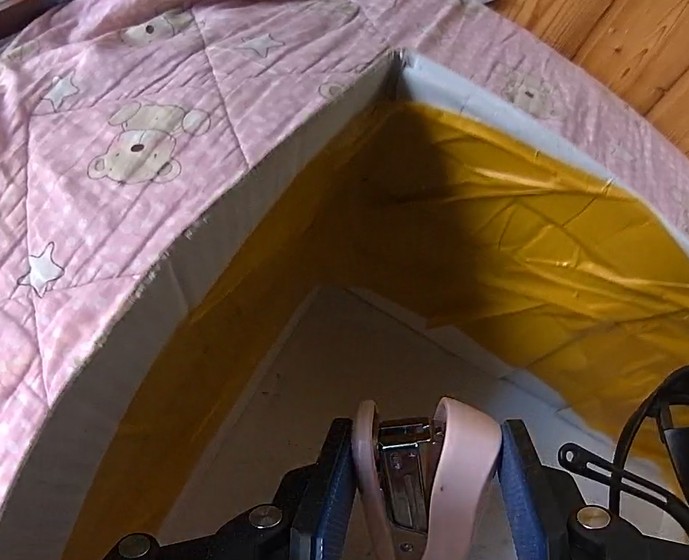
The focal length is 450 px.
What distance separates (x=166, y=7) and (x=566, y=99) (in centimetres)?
30.8

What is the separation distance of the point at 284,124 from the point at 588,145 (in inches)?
8.56

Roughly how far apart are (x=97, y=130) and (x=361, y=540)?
23.9 cm

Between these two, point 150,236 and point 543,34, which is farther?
point 543,34

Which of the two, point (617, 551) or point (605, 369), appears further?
point (605, 369)

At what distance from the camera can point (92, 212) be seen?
19.3 centimetres

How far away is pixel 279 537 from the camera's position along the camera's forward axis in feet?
0.24

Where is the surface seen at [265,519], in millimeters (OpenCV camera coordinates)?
(-17, 45, 76)

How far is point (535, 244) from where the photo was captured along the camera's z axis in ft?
0.42

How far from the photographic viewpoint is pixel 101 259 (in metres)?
0.18

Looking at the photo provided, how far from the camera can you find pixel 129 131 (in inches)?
8.51

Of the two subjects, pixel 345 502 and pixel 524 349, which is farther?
pixel 524 349

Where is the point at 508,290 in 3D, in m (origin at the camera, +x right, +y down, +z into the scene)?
(0.056, 0.003, 0.148)

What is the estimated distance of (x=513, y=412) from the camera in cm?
18.1

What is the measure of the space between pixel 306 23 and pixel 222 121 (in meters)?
0.11

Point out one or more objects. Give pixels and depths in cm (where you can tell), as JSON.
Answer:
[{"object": "pink stapler", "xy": [453, 474], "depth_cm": 9.8}, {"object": "white cardboard box", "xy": [461, 95]}, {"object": "pink bear-print quilt", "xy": [68, 161], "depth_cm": 20.2}]

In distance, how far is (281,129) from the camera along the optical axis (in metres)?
0.23

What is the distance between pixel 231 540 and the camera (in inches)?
2.74
